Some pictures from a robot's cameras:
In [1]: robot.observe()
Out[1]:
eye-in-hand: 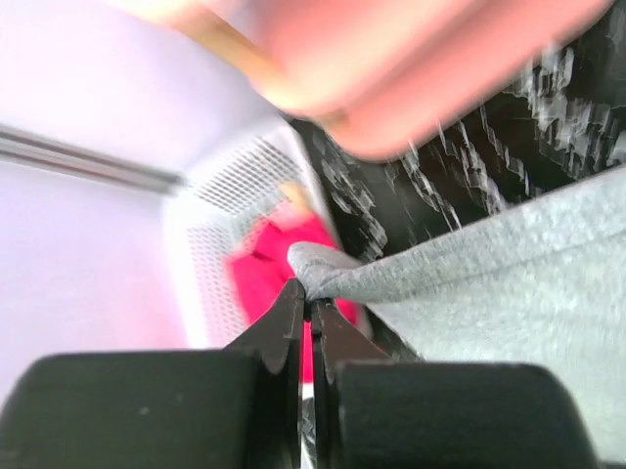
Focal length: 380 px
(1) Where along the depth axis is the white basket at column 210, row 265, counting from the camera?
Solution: 61.0 cm
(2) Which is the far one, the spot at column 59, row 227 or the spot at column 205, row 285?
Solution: the spot at column 205, row 285
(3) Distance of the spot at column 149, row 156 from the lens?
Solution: 59.4 cm
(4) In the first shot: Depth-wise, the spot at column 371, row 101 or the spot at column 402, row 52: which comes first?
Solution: the spot at column 402, row 52
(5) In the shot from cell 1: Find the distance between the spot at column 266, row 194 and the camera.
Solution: 60.9 cm
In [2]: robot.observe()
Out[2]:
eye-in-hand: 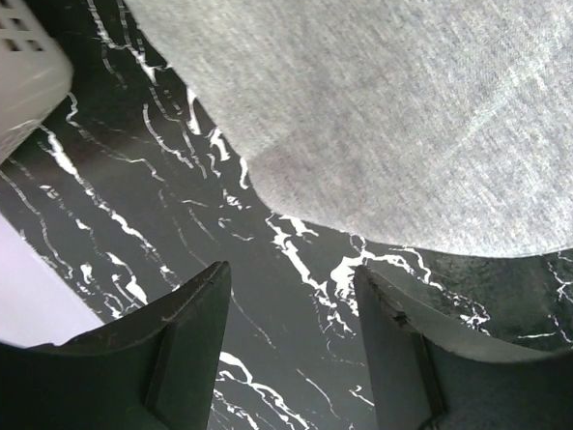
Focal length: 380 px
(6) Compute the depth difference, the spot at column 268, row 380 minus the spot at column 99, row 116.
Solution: 6.4 cm
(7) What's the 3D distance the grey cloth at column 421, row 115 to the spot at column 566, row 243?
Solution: 8.2 cm
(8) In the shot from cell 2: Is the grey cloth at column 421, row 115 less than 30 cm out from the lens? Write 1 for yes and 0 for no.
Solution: 1
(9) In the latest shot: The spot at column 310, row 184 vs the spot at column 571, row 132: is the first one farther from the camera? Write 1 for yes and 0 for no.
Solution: 1
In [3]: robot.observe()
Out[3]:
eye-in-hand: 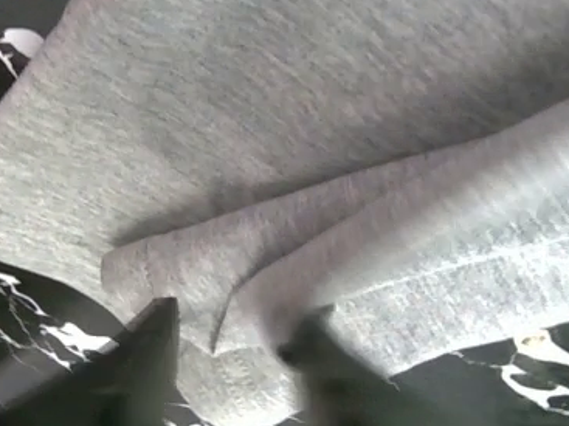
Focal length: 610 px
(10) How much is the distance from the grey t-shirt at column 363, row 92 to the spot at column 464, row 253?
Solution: 4.5 cm
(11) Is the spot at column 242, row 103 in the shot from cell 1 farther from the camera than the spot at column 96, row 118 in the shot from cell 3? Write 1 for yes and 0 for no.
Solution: 1
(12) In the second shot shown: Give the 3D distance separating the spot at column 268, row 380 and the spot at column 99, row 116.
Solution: 21.4 cm
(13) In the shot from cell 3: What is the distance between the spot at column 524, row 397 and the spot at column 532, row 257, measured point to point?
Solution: 7.6 cm
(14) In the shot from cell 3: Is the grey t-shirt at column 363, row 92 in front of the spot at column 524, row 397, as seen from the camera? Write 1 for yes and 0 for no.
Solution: 1
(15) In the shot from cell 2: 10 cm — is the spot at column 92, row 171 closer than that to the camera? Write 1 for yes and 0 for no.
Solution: 0
